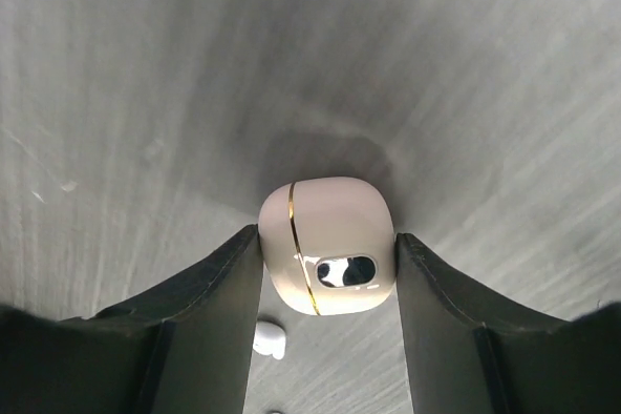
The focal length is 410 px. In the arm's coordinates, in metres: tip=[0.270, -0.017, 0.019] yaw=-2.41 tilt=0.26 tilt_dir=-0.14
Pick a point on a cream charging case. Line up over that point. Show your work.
Cream charging case: pixel (325, 228)
Spot straight below the gripper: (329, 243)
Error right in the picture ≈ 0.001 m
Error up in the picture ≈ 0.019 m
Picture right, in the arm's axes = (cos(yaw), sin(yaw)) = (cos(-2.41), sin(-2.41)) = (-0.744, -0.668)
Picture up, in the arm's axes = (-sin(yaw), cos(yaw)) = (0.668, -0.744)
Move = error right * picture right + error up * picture up = 0.001 * (-0.744, -0.668) + 0.019 * (0.668, -0.744) = (0.012, -0.015) m
Target = tip + move = (0.270, -0.017) + (0.012, -0.015) = (0.282, -0.032) m
Length of the move = sqrt(0.012^2 + (-0.015)^2) = 0.019 m
Already lined up (within 0.02 m)? 0.019 < 0.02, so yes
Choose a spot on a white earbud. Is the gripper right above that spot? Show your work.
White earbud: pixel (269, 335)
Spot straight below the gripper: (329, 243)
Error right in the picture ≈ -0.031 m
Error up in the picture ≈ -0.070 m
Picture right, in the arm's axes = (cos(yaw), sin(yaw)) = (cos(-2.41), sin(-2.41)) = (-0.744, -0.668)
Picture up, in the arm's axes = (-sin(yaw), cos(yaw)) = (0.668, -0.744)
Move = error right * picture right + error up * picture up = -0.031 * (-0.744, -0.668) + (-0.070) * (0.668, -0.744) = (-0.024, 0.073) m
Target = tip + move = (0.270, -0.017) + (-0.024, 0.073) = (0.246, 0.056) m
Length of the move = sqrt((-0.024)^2 + 0.073^2) = 0.077 m
Lined up (within 0.02 m)? 0.077 >= 0.02, so no
